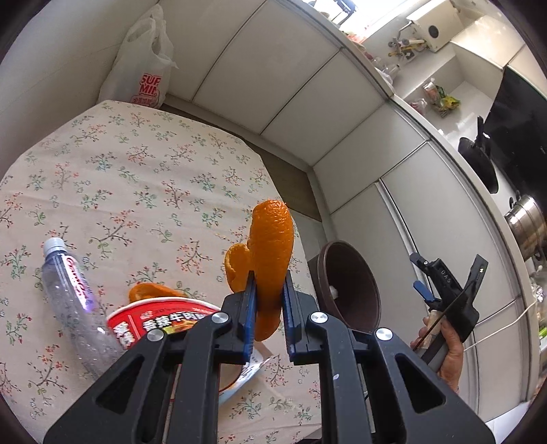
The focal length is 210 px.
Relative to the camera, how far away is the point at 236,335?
0.07 m

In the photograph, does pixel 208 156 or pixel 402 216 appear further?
pixel 402 216

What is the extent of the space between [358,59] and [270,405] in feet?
3.97

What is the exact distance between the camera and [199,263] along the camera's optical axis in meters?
0.29

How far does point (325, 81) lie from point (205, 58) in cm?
56.0

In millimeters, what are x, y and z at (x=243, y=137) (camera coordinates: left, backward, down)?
(137, -1055, -475)

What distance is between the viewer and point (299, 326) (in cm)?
7.2

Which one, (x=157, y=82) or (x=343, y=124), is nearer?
(x=157, y=82)

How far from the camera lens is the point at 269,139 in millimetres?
1078

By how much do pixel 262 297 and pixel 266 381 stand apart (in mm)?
235

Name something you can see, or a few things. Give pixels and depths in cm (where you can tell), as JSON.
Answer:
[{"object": "orange peel", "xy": [272, 253], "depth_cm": 9.9}, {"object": "bin", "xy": [349, 283], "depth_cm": 58.7}, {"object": "clear plastic bottle", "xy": [68, 301]}, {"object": "white plastic bag", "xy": [144, 65], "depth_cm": 47.4}, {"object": "red noodle cup", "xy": [161, 321], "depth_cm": 16.2}, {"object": "pot", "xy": [527, 225]}]

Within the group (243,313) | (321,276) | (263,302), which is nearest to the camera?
(243,313)

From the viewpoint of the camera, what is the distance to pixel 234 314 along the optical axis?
0.266 ft

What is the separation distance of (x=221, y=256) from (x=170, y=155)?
219mm

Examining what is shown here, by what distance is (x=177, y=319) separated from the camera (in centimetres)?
17.1

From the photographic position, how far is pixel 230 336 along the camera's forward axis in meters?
0.07

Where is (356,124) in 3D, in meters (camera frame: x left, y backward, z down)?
(-0.489, -1.016, -0.570)

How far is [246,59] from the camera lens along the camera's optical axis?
2.262 feet
